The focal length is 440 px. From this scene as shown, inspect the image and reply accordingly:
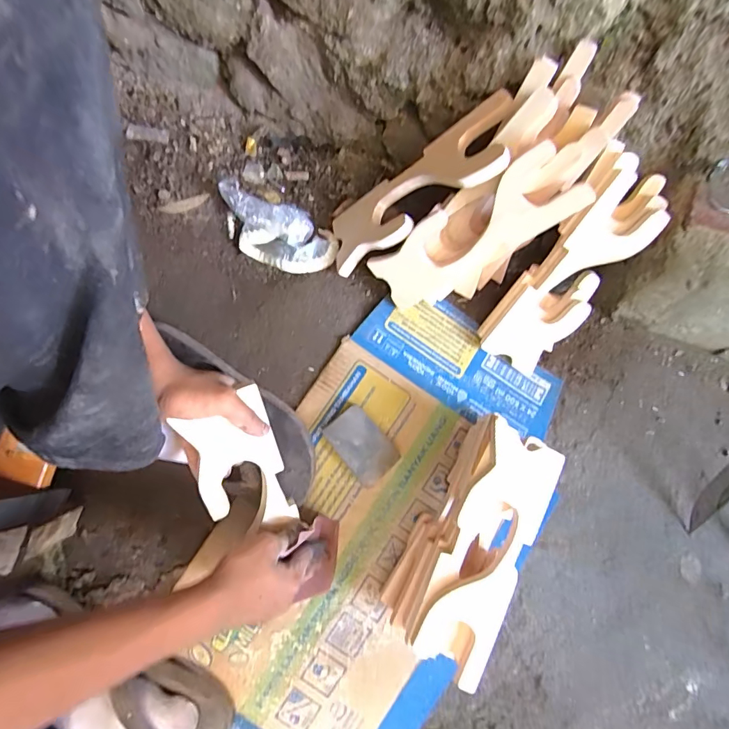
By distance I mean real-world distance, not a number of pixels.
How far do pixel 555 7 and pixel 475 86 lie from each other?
8.3 centimetres

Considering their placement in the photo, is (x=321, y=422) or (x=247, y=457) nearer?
(x=247, y=457)

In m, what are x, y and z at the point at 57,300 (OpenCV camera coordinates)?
(-0.116, -0.024, 0.165)

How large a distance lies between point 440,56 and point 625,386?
43.5 centimetres

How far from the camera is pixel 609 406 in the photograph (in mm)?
546

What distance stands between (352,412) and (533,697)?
0.389 meters

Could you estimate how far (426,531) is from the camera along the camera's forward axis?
46.1cm

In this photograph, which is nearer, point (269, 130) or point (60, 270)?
point (60, 270)

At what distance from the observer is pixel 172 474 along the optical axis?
0.492 m

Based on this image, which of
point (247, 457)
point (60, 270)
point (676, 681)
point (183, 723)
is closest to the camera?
point (60, 270)

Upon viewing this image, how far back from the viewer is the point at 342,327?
0.512m

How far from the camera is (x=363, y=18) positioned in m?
0.407

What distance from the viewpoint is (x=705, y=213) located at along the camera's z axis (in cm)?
41.9

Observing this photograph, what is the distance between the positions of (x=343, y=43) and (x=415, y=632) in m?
0.569

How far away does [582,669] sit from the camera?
49.4cm

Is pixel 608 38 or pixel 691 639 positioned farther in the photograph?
pixel 691 639

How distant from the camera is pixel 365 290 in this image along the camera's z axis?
0.534 meters

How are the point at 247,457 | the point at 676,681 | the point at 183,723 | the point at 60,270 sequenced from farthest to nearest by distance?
the point at 676,681 > the point at 183,723 > the point at 247,457 > the point at 60,270

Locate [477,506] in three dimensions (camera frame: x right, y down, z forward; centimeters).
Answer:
(10.7, 13.5, 41.4)

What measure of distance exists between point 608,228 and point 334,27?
0.334m

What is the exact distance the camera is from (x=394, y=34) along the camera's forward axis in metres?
0.428

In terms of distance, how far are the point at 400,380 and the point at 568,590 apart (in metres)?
0.309

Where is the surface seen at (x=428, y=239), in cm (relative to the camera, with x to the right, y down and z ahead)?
(7.0, -13.7, 47.6)
